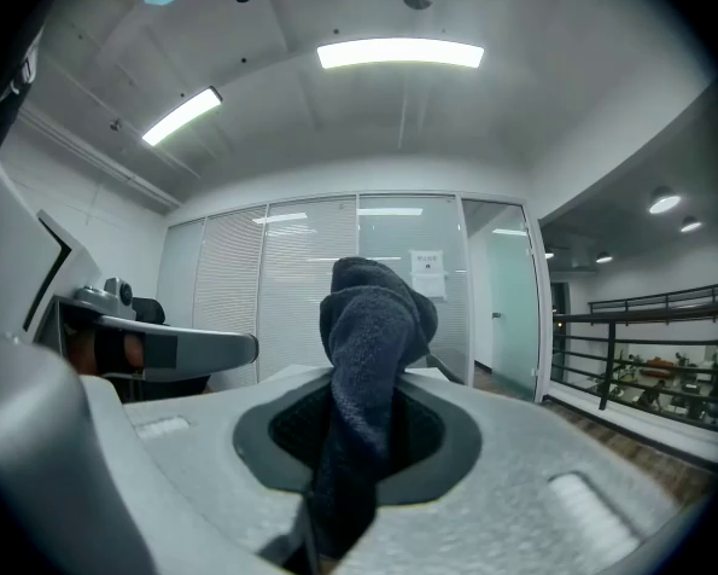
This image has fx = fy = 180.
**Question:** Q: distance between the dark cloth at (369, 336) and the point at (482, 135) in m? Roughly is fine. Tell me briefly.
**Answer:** Looks like 3.4 metres.

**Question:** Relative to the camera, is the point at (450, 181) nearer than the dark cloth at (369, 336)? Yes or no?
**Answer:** No.

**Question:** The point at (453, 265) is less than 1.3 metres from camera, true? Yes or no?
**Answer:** No.

